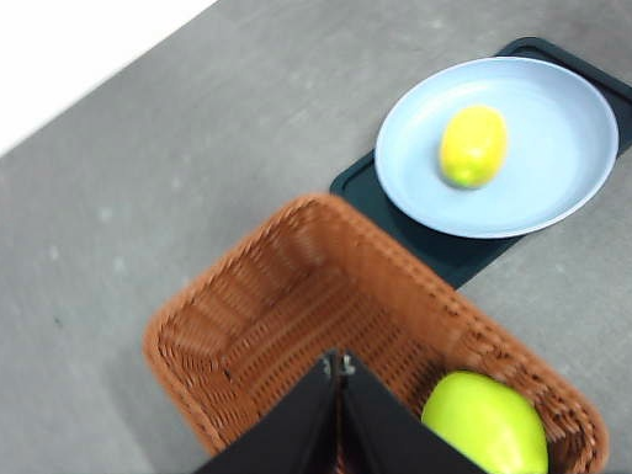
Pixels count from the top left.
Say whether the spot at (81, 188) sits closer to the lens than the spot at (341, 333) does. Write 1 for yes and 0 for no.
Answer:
0
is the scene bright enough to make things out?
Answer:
Yes, it's well lit
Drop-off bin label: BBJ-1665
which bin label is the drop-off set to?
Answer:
BBJ-1665
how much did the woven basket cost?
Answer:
Can't tell from the photo
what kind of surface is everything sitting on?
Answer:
A plain grey surface
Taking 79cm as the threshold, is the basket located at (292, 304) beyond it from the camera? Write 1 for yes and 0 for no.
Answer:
0
